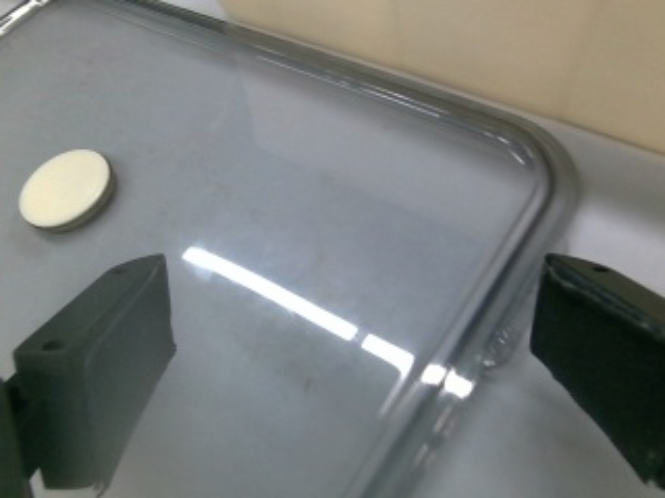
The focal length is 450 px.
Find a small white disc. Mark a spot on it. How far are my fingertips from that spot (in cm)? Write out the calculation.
Where the fingertips would meet: pixel (346, 274), depth ≈ 11.2 cm
Small white disc: pixel (67, 187), depth ≈ 16.4 cm
Ahead = object depth - fingertip depth = 16.4 - 11.2 = 5.2 cm
Right of the fingertips ≈ -9.8 cm
Down from the fingertips ≈ -2.8 cm
Total distance = √(ahead² + right² + down²) = √(5.2² + (-9.8)² + (-2.8)²) = 11.4 cm
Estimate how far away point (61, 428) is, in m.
0.061
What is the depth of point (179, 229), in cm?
15.2
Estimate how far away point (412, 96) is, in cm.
16.0
